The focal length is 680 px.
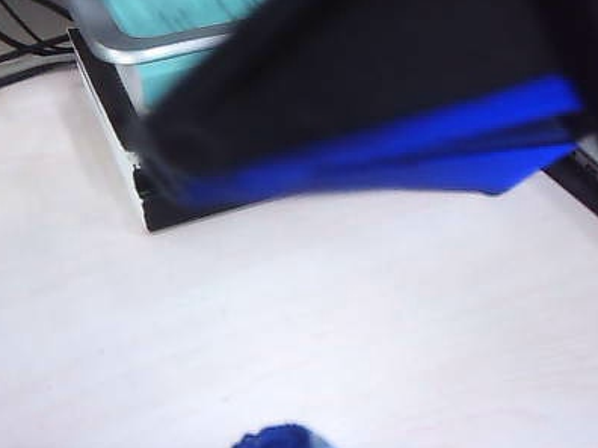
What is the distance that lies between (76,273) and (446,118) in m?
0.374

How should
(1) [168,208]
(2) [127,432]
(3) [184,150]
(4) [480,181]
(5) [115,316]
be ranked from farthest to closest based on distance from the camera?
(1) [168,208] > (5) [115,316] > (2) [127,432] > (4) [480,181] > (3) [184,150]

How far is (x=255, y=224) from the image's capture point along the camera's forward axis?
0.469 meters

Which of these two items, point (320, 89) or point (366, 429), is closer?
point (320, 89)

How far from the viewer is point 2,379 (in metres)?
0.373

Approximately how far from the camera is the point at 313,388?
0.370 meters

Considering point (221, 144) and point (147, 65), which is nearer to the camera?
point (221, 144)

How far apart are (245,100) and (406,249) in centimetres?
37.6

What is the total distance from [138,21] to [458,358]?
0.309 metres

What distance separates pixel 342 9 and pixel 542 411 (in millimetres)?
323

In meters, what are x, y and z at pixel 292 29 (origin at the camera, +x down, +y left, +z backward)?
(-0.025, 0.001, -0.088)

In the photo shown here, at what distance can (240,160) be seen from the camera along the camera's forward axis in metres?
0.090

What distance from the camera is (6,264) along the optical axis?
43.8 cm

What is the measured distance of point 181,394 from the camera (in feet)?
1.201

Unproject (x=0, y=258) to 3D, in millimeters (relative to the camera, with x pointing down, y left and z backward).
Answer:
(22, 193, -442)

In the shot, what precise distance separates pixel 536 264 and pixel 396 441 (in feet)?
0.536

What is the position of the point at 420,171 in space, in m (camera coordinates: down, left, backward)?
(-0.009, -0.021, -0.120)

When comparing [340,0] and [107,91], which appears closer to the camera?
[340,0]

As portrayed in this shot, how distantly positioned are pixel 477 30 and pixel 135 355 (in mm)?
332

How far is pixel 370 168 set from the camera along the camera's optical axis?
109mm

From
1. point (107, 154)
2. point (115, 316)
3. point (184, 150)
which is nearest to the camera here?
point (184, 150)

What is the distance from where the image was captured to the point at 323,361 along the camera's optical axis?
383mm

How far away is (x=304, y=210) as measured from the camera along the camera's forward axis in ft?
1.576
